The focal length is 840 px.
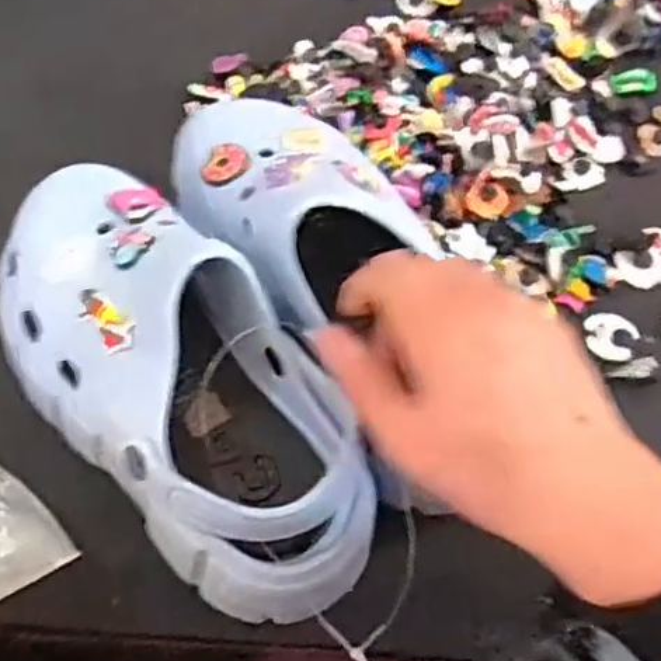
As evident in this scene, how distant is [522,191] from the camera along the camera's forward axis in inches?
20.66

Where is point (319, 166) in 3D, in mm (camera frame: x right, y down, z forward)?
(-8, -83, 423)

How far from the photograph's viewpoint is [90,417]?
0.39 m

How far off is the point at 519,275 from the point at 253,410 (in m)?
0.19

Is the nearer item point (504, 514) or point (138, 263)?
point (504, 514)

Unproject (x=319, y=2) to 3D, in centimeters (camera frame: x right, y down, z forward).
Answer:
(-1.2, -25.3, 64.1)

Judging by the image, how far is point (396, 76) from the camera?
0.57 metres

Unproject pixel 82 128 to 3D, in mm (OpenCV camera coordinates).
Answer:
(-188, -152, 602)

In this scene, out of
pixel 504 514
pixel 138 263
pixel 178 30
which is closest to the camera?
pixel 504 514

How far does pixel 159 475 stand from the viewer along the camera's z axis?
355 millimetres

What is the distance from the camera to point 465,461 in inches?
12.30

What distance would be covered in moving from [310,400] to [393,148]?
0.22 meters

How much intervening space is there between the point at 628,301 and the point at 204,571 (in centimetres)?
31.1

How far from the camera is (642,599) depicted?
30.0 centimetres

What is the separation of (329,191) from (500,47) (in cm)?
26.0

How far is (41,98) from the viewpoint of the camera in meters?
0.59

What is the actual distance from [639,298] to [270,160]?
24.7cm

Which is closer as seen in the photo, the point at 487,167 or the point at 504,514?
the point at 504,514

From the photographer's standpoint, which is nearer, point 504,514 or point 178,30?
point 504,514

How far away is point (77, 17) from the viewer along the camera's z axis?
619 mm

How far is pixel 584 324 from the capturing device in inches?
20.02

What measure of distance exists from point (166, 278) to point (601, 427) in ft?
0.62

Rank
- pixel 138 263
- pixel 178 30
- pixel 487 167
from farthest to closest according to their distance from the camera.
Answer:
pixel 178 30 > pixel 487 167 > pixel 138 263
